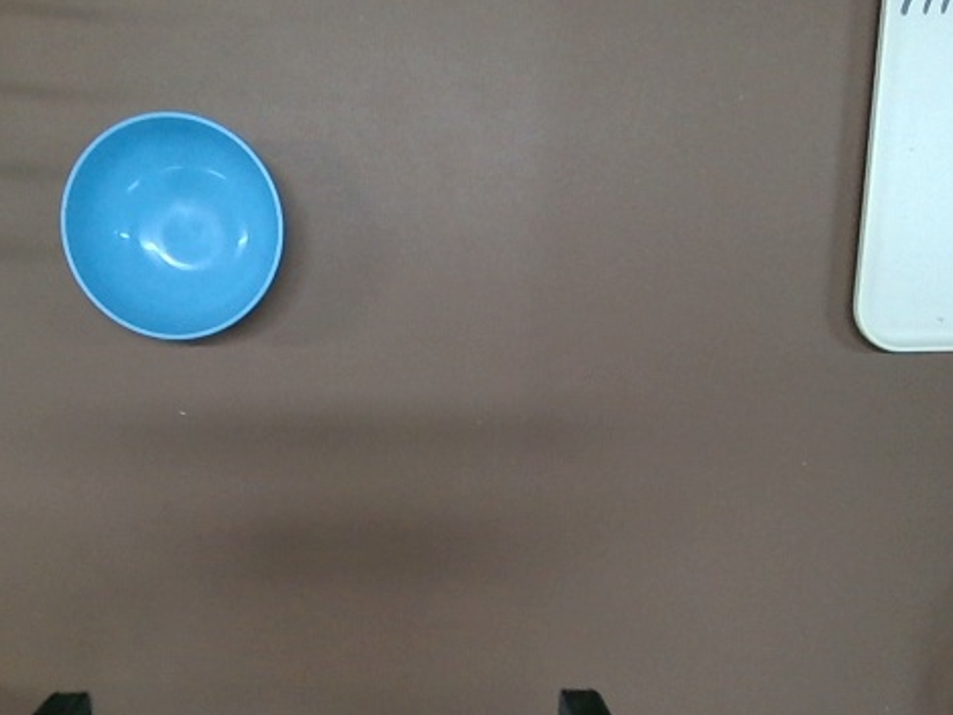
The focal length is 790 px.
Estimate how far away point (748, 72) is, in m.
0.510
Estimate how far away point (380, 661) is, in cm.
58.5
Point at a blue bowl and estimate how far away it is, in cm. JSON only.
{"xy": [171, 208], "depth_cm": 51.3}
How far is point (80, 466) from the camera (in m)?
0.557
